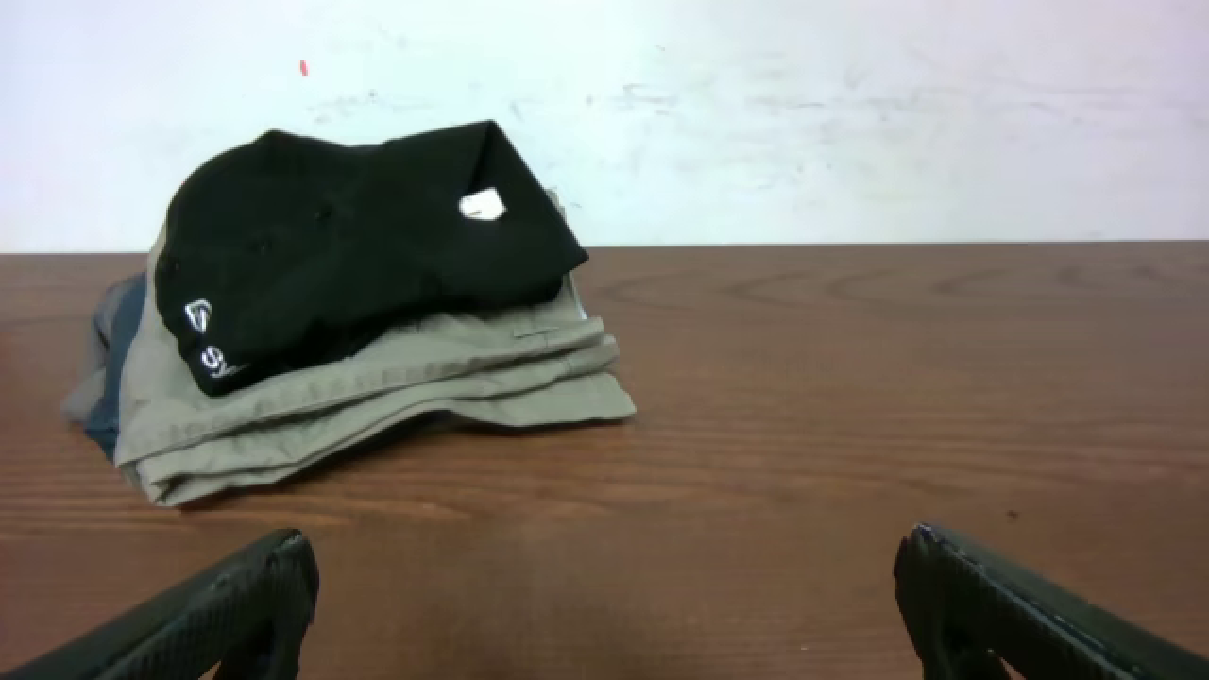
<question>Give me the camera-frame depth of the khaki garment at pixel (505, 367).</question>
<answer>about 0.36 metres</answer>
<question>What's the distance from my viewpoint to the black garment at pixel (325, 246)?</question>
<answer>about 0.33 metres</answer>
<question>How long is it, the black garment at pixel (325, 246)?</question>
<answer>about 0.23 metres</answer>
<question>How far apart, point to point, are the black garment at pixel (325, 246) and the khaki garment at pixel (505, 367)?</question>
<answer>about 0.12 metres</answer>
